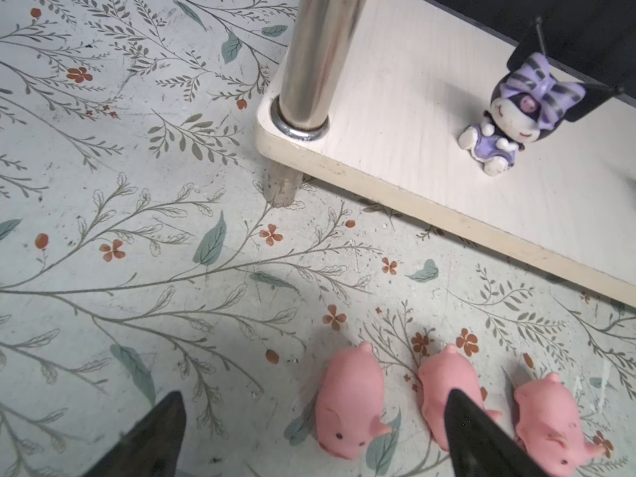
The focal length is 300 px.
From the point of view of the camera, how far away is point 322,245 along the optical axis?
202mm

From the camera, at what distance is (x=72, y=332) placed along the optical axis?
14.3 centimetres

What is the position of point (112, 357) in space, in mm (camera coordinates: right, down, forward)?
(-98, 53, 144)

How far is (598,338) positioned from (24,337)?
0.366 m

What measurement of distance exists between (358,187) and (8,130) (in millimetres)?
204

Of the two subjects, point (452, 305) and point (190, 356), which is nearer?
point (190, 356)

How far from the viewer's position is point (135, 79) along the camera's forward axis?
0.706 feet

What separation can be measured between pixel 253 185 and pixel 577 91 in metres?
0.177

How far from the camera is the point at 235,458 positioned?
142 mm

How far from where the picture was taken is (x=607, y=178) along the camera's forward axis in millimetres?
215

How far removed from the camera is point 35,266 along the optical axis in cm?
15.0

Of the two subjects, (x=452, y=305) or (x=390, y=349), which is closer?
(x=390, y=349)

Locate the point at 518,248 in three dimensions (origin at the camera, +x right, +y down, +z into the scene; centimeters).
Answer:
(11.1, 0.5, 16.9)

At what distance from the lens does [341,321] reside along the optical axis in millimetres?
184

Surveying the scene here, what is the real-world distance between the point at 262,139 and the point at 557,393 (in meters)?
0.211

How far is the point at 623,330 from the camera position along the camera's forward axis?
0.249 m

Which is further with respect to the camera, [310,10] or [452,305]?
[452,305]

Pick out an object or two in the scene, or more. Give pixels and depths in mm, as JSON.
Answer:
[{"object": "shelf", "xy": [420, 104], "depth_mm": 190}, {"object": "floral desk", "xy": [21, 268], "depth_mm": 148}]
